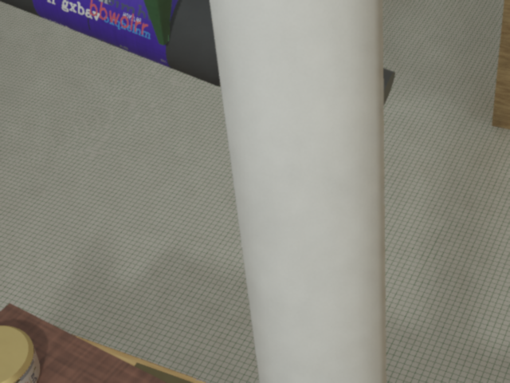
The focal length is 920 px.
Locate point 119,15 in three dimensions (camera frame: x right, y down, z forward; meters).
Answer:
(-0.094, -0.122, 0.641)

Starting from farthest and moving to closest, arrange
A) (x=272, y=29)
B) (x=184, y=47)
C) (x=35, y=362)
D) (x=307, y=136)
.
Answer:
(x=35, y=362)
(x=184, y=47)
(x=307, y=136)
(x=272, y=29)

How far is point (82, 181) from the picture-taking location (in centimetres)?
252.7

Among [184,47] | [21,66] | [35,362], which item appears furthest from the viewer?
[21,66]

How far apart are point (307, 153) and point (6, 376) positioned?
0.60 m

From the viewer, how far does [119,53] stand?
304.8 cm

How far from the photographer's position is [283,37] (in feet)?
0.99

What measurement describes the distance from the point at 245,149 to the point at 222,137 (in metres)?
2.30

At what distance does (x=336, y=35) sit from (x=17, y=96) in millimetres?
2718

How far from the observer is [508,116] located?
2523 mm

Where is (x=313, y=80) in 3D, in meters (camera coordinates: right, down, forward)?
(0.020, -0.037, 0.309)

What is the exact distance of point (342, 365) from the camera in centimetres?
39.4

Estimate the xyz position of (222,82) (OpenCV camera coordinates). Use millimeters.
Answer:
(-12, -39, 331)

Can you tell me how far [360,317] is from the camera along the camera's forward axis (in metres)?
0.38

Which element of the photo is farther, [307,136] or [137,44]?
[137,44]

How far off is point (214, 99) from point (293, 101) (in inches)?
98.10

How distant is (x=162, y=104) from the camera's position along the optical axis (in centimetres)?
279.3

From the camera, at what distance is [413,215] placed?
7.571 ft

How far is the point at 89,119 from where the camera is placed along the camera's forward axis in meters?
2.76

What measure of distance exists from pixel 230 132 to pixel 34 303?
1.93 metres

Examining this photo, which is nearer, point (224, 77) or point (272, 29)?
point (272, 29)

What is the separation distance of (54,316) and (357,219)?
1877 mm

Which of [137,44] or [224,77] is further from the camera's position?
[137,44]
